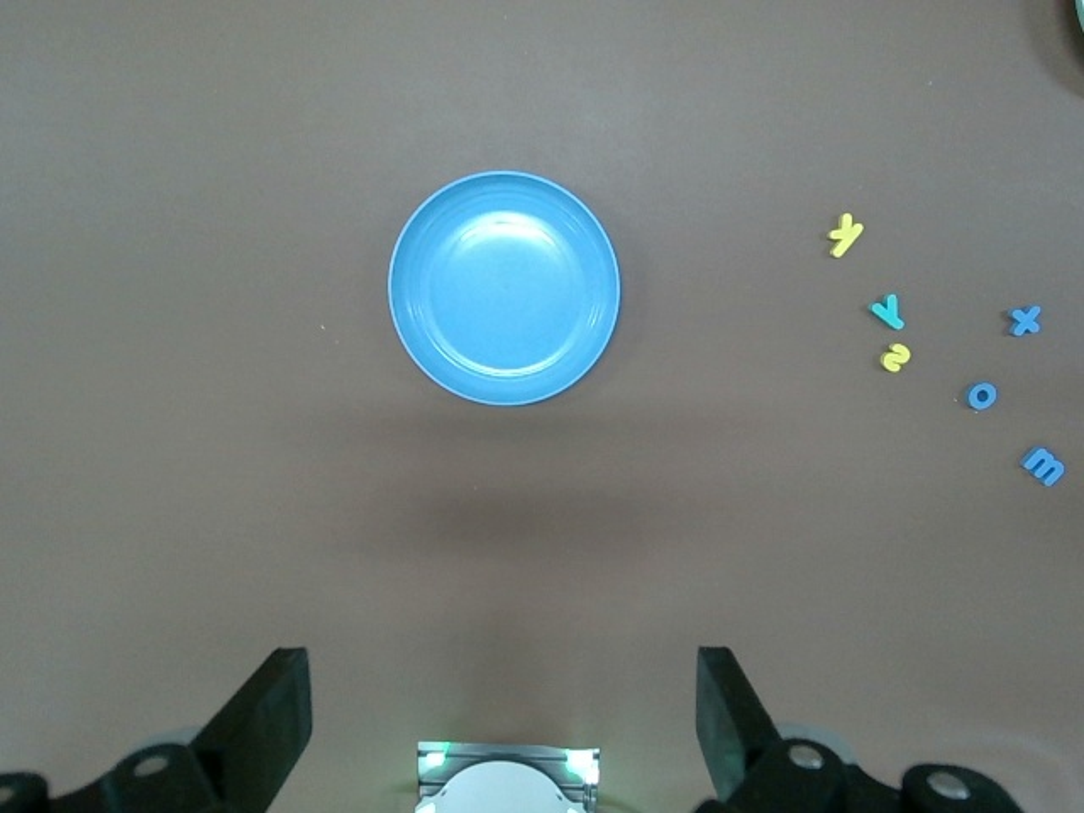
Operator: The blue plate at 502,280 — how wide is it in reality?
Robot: about 19.5 cm
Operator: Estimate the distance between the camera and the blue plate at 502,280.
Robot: about 57.3 cm
